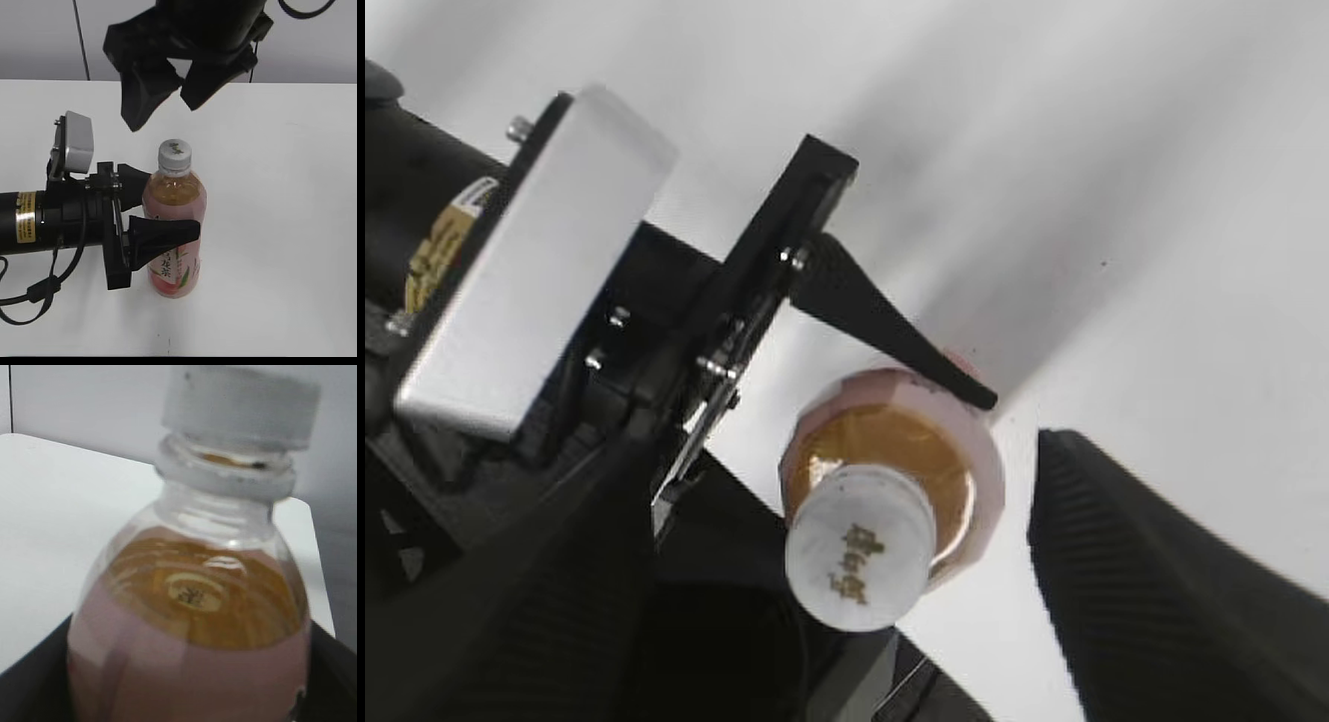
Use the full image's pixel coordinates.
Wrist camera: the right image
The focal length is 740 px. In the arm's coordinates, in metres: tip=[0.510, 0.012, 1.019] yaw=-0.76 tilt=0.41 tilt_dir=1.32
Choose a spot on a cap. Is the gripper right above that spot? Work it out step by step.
Cap: at (861, 546)
Spot straight below the gripper: (895, 412)
Offset right in the picture: about -0.001 m
Offset up in the picture: about -0.018 m
Picture right, in the arm's axes = (cos(yaw), sin(yaw)) = (cos(-0.76), sin(-0.76)) = (0.725, -0.689)
Picture up, in the arm's axes = (-sin(yaw), cos(yaw)) = (0.689, 0.725)
Move = offset right * picture right + offset up * picture up = -0.001 * (0.725, -0.689) + (-0.018) * (0.689, 0.725) = (-0.013, -0.012) m
New position = tip + move = (0.510, 0.012) + (-0.013, -0.012) = (0.497, 0.000) m
Length of the move = sqrt((-0.013)^2 + (-0.012)^2) = 0.018 m
Lined up (within 0.02 m)? 0.018 < 0.02, so yes
